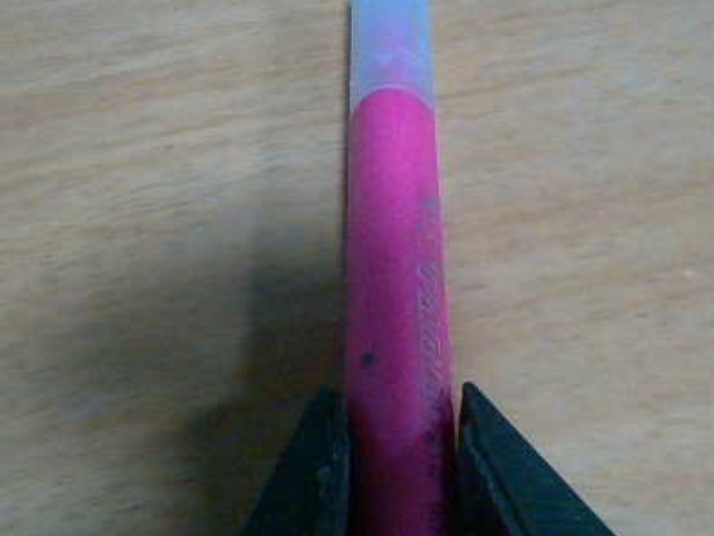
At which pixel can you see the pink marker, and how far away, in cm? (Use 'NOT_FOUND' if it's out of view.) x=386, y=270, 10.2 cm
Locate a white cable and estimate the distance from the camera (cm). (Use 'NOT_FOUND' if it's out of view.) NOT_FOUND
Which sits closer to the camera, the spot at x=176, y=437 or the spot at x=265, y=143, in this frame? The spot at x=176, y=437
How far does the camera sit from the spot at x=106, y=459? Approximately 10.9 cm
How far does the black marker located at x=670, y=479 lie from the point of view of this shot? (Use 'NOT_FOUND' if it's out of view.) NOT_FOUND
